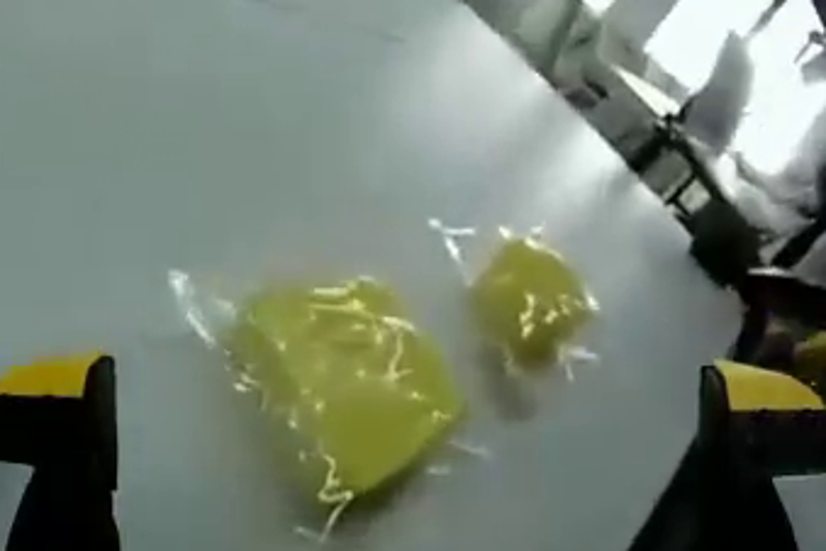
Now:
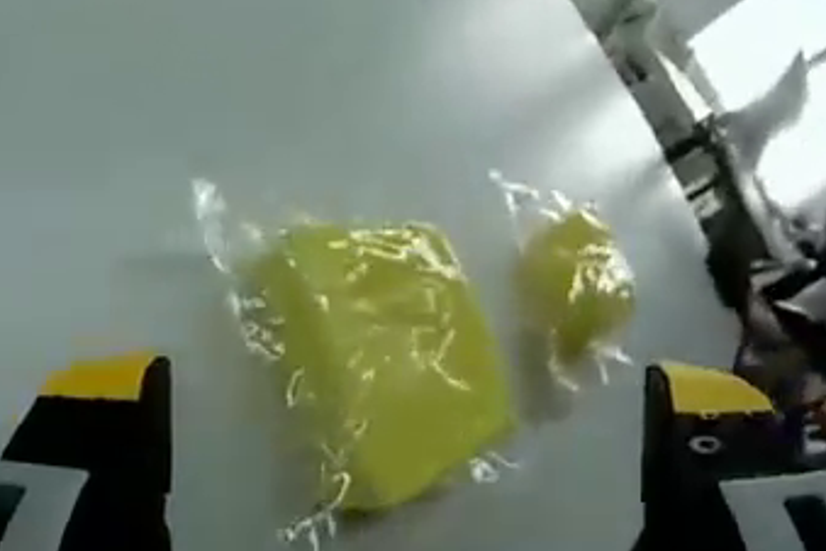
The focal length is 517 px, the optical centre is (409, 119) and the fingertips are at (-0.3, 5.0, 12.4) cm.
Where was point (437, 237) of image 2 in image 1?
[375, 283]
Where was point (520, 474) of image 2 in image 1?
[492, 467]
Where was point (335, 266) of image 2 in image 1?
[289, 318]
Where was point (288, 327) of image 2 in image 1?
[258, 369]
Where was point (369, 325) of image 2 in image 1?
[321, 357]
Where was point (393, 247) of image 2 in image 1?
[336, 296]
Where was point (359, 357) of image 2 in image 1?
[315, 383]
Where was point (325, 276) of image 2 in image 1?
[281, 326]
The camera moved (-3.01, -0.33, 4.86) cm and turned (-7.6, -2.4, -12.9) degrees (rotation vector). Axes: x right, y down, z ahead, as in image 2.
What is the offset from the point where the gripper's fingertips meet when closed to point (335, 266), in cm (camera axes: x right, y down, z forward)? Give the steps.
In image 1: (289, 318)
Lens distortion: too large to triangulate
Estimated depth ≈ 14.6 cm
Right of the camera ≈ -2.2 cm
Down from the camera ≈ 4.3 cm
Offset = (right, down, depth) - fingertips = (-2.2, 4.3, 14.6) - (-0.3, 5.0, 12.4) = (-1.9, -0.7, 2.2) cm
Between the fingers? no
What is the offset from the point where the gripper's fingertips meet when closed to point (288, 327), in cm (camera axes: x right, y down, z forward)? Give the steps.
In image 1: (258, 369)
Lens distortion: too large to triangulate
Estimated depth ≈ 13.4 cm
Right of the camera ≈ -3.4 cm
Down from the camera ≈ 5.8 cm
Offset = (right, down, depth) - fingertips = (-3.4, 5.8, 13.4) - (-0.3, 5.0, 12.4) = (-3.1, 0.8, 1.0) cm
Between the fingers? maybe
